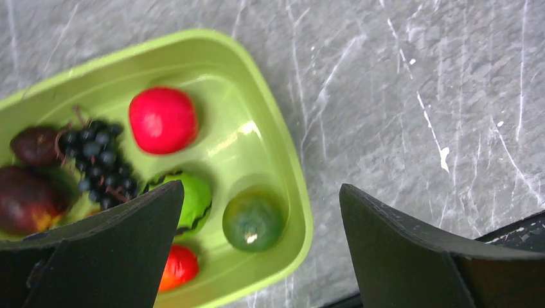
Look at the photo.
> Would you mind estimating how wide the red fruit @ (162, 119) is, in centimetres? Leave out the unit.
6.7
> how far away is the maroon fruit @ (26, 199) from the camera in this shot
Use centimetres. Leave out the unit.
29.9
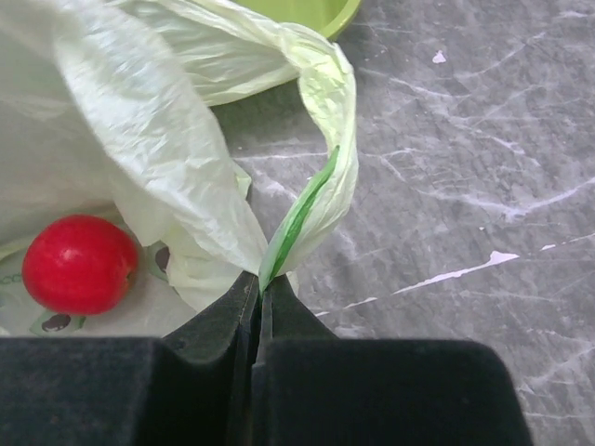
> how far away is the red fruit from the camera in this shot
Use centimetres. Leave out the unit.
27.2
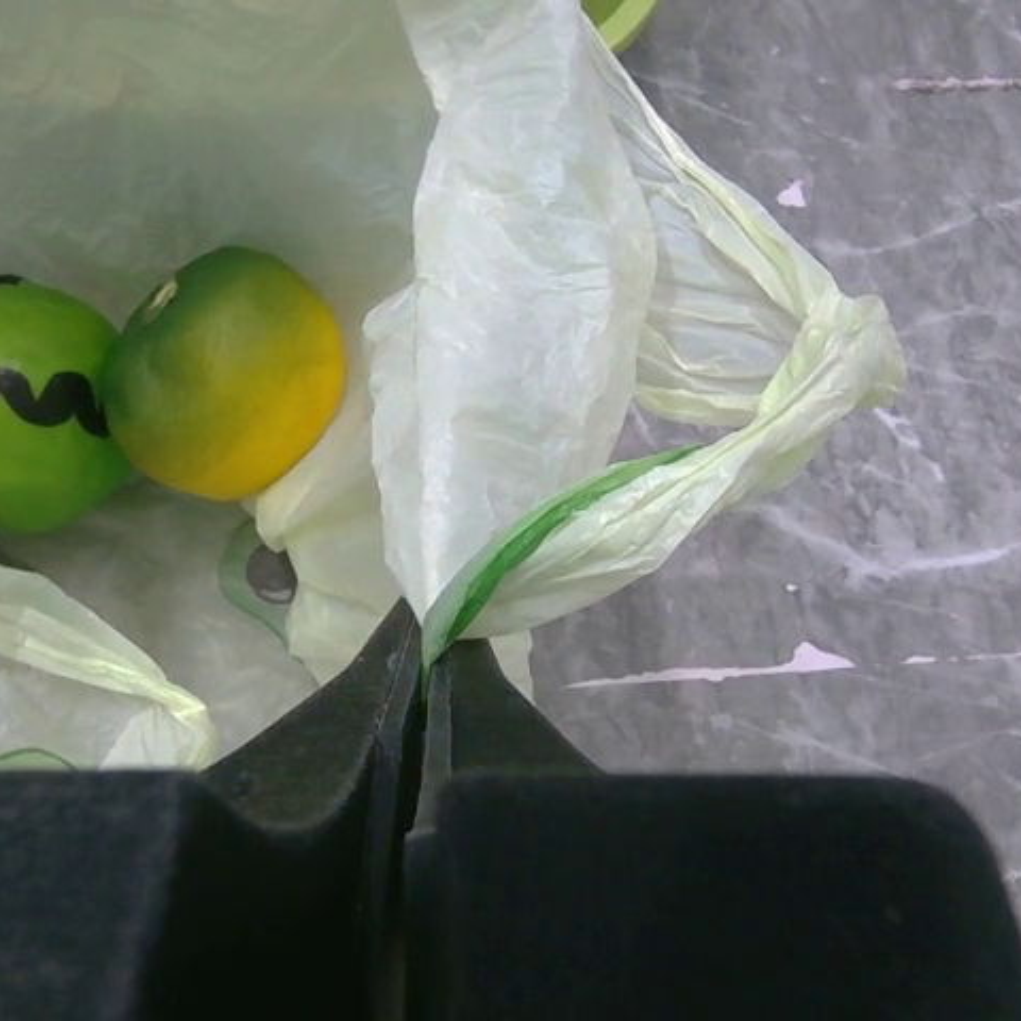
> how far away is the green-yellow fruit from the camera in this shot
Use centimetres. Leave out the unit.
25.3
